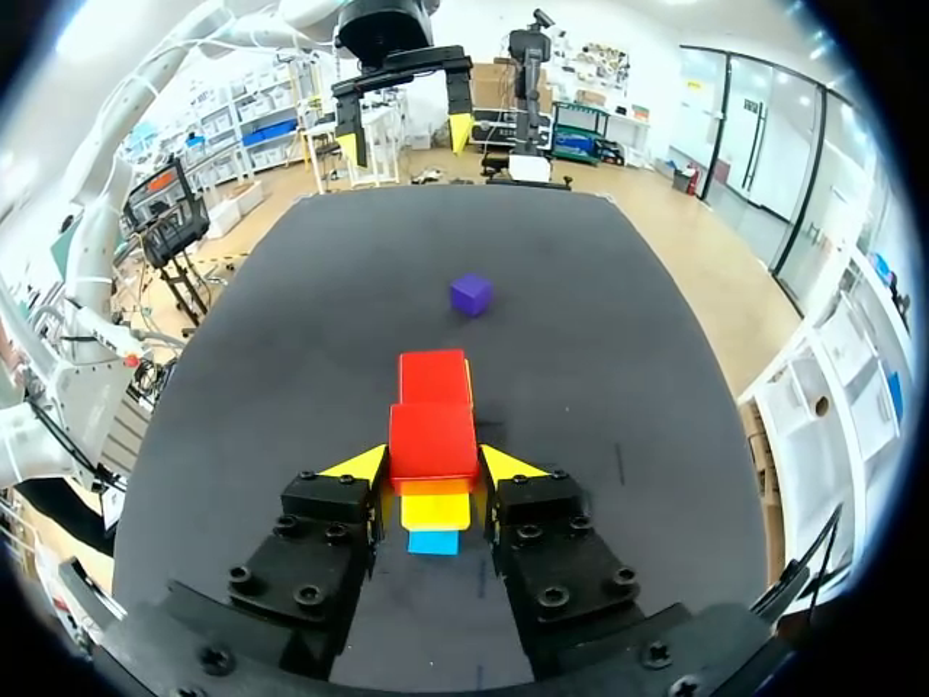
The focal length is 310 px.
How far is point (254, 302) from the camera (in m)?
0.351
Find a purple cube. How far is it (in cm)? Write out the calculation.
Pixel: (472, 291)
Endpoints: (450, 295), (491, 295)
Apparent size = 491 − 450 = 41 px
True size ≈ 4.2 cm
Depth = focal length × true size ÷ apparent size = 310 × 4.2 ÷ 41 = 31.8 cm
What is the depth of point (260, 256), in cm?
42.9
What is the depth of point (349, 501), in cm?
6.8
